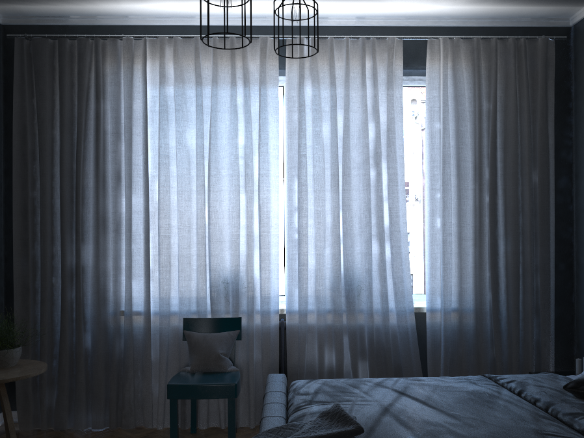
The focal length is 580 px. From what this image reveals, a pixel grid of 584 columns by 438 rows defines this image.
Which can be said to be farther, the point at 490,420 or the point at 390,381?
the point at 390,381

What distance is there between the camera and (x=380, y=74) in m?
4.19

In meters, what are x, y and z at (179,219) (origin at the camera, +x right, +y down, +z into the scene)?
(-0.79, 0.01, 4.08)

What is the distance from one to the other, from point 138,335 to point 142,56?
199 centimetres

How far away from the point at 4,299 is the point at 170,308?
4.21 feet

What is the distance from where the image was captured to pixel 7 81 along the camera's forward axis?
4364mm

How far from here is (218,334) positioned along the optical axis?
12.7 ft

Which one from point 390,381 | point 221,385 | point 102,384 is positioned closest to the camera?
point 390,381

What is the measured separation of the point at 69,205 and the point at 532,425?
10.8 ft

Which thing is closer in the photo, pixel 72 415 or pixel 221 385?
pixel 221 385

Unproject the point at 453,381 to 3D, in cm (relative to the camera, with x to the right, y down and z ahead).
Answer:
(83, 84, 292)

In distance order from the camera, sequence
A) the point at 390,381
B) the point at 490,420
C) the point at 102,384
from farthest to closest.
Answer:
the point at 102,384
the point at 390,381
the point at 490,420

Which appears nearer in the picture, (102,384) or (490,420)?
(490,420)

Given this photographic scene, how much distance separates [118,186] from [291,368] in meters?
1.79

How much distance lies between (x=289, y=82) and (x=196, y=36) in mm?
731

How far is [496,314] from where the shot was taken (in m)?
4.06

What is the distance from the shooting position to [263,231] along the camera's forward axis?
4.08 metres

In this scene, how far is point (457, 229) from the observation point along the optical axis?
4.13 metres

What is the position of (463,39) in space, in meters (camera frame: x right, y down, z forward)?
(1.24, -1.29, 4.18)

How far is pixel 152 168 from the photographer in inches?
162

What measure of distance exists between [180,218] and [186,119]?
2.30 feet

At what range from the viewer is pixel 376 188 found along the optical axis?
4.09m

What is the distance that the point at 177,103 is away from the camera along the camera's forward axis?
4.10 m
